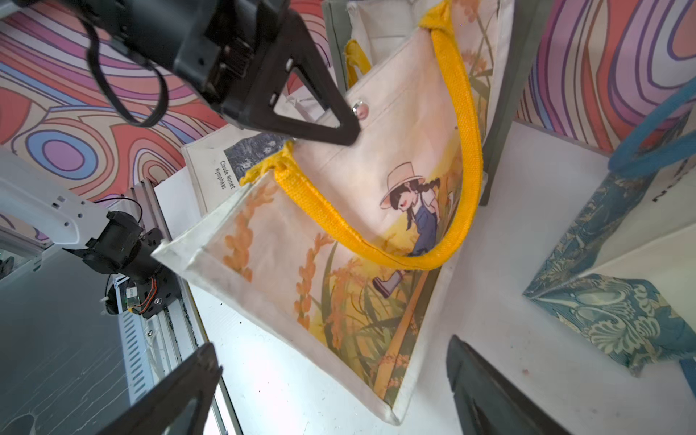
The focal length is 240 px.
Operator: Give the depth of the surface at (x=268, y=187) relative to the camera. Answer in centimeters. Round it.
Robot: 17 centimeters
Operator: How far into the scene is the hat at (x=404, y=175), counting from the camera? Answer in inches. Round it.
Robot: 9 inches
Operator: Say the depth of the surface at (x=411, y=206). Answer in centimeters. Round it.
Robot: 23 centimeters
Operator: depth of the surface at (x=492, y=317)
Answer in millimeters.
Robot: 336 millimeters
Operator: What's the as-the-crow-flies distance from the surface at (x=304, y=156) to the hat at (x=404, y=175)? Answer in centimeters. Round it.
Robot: 9 centimeters
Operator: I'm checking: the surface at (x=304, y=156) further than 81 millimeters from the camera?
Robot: yes
